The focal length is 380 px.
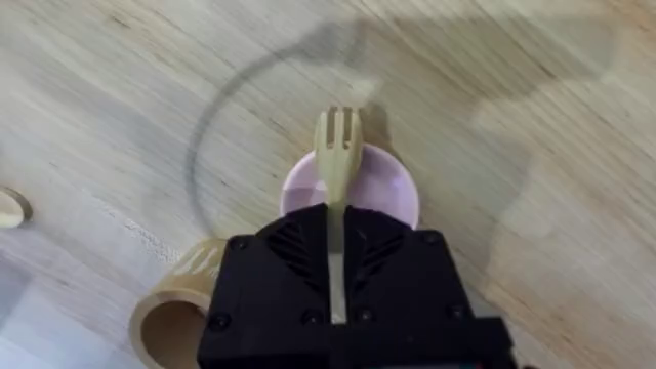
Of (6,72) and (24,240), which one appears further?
(24,240)

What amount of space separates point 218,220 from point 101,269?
0.090 metres

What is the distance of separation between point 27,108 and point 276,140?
6.00 inches

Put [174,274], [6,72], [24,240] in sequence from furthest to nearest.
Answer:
[24,240], [6,72], [174,274]

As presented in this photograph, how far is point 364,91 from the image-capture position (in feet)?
0.682

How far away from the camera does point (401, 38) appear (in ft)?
0.656

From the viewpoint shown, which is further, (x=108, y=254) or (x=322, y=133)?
(x=108, y=254)

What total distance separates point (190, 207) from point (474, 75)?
18.3 cm

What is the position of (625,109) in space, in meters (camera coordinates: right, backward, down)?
(0.156, -0.200, -0.037)

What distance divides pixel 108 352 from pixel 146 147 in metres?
0.154

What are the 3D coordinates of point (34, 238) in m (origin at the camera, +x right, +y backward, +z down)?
(-0.196, -0.246, 0.039)

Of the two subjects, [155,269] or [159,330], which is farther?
[155,269]

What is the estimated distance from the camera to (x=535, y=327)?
0.235 meters

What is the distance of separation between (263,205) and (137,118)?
0.296ft

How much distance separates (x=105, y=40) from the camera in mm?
212

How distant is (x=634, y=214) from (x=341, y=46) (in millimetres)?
191

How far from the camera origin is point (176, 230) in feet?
0.779

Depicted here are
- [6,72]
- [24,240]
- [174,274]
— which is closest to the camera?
[174,274]

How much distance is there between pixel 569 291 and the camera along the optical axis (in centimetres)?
22.7

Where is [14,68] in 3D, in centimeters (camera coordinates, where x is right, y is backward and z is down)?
(-18.6, -22.0, -6.5)

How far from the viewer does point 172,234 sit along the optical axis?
0.238m

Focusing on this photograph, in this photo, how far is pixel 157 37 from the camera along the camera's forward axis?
209 millimetres

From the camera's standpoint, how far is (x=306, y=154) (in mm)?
219
